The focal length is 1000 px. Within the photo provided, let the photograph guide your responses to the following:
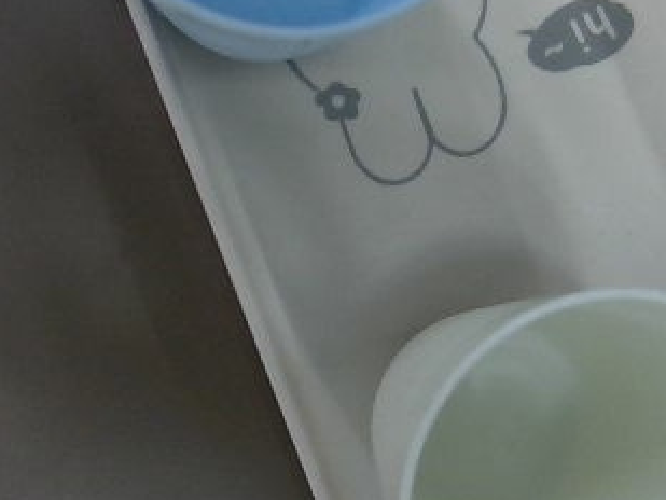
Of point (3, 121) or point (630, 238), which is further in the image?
point (630, 238)

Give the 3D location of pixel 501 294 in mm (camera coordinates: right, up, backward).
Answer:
(42, -11, -250)

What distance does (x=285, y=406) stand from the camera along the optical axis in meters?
0.24

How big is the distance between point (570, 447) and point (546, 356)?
0.02 meters

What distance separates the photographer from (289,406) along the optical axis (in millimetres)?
236

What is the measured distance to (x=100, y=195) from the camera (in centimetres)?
23.5

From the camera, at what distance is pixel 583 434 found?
0.24 metres

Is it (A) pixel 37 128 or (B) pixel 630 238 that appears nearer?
(A) pixel 37 128

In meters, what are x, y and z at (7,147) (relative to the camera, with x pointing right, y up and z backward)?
(-0.076, 0.024, -0.232)

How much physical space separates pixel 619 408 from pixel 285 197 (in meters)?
0.09

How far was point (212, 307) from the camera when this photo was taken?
24.0 cm

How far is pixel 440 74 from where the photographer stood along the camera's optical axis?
246mm

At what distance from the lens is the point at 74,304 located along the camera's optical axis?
0.23 metres

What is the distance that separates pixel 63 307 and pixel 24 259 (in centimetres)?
1.4

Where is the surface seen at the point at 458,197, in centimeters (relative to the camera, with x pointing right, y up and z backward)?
(3.1, 1.3, -24.7)

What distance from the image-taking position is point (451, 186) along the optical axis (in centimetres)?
24.7

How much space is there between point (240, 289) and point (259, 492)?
0.05 meters

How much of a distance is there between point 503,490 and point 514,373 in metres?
0.03

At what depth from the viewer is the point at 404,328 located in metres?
0.25

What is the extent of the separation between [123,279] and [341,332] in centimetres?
5.4
